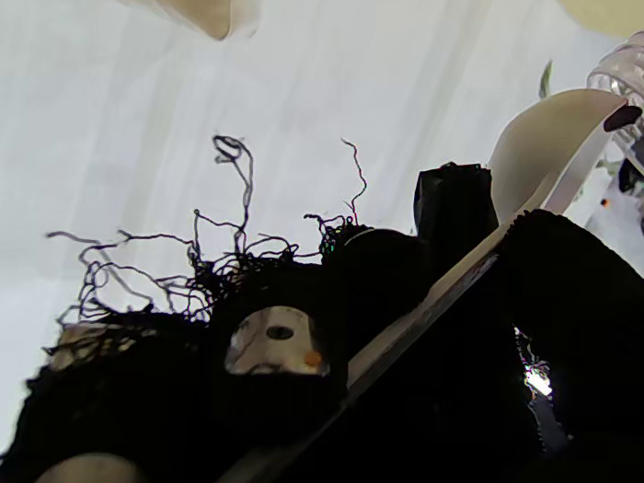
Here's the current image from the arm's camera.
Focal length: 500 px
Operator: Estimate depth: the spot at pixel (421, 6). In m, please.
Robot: About 0.584 m from the camera.
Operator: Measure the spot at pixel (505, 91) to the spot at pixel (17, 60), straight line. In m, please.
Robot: That's roughly 0.654 m.
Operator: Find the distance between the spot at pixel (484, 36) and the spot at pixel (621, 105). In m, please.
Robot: Roughly 0.635 m in a straight line.
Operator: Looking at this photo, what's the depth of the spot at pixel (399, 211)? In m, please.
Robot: Close to 0.736 m.
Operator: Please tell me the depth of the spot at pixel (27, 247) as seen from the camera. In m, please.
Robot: Roughly 0.446 m.
